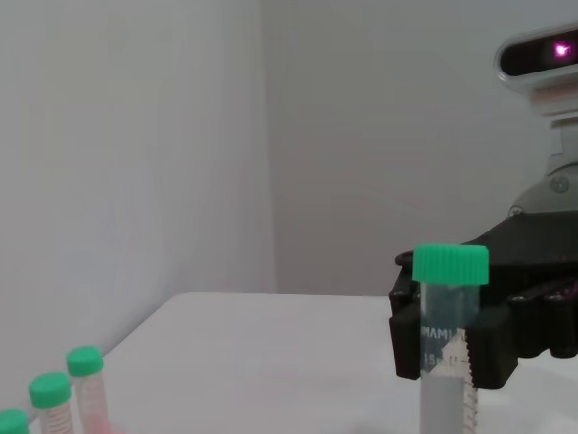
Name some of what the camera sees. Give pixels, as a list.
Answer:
- tube (447, 355)

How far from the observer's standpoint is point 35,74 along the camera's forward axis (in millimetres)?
513

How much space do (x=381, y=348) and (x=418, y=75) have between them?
1.696ft

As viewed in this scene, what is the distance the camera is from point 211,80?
835 mm

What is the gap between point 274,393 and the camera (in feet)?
1.705

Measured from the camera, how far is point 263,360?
58.0 centimetres

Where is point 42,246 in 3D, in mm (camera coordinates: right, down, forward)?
(-212, 26, 526)

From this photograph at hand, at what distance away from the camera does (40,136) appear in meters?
0.519

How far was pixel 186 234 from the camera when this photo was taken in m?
0.776

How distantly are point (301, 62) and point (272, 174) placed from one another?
7.81 inches

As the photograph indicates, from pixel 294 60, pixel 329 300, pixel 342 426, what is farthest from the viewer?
pixel 294 60

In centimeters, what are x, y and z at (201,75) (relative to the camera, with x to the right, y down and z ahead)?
(-11.6, -18.7, 80.5)

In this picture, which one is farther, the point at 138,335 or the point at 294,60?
the point at 294,60

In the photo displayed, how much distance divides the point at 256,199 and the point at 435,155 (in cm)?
30.1

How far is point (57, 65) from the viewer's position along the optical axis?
538 mm

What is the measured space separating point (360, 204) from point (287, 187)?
0.432 ft

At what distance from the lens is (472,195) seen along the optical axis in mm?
979
